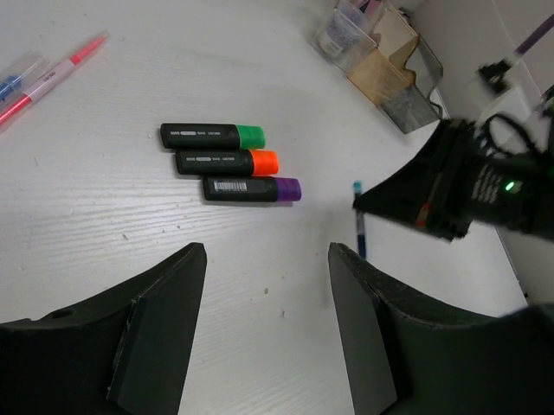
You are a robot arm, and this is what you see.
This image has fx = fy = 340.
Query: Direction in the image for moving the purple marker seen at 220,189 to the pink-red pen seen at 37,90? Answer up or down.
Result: up
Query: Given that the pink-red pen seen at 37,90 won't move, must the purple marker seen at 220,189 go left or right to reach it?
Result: left
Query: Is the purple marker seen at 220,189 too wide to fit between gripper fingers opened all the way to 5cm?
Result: no
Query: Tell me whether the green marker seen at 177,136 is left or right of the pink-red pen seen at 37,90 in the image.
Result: right
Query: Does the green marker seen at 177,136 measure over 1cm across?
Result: yes
